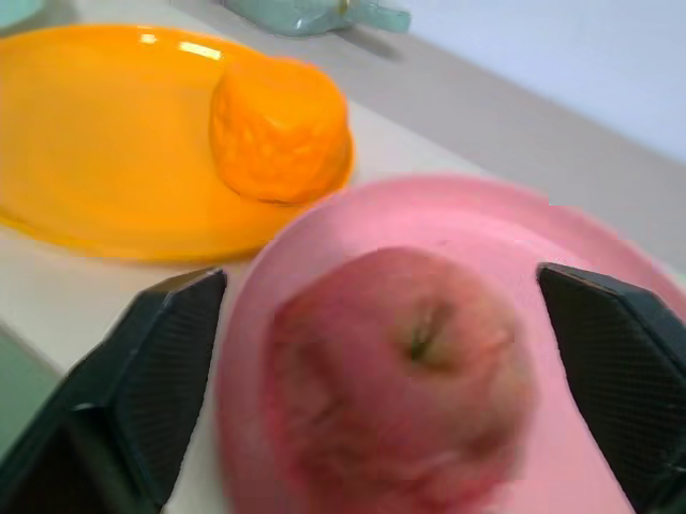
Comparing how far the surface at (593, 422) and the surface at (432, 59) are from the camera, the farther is the surface at (432, 59).
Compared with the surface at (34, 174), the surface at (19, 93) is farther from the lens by 36 mm.
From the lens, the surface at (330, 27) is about 391 mm away.
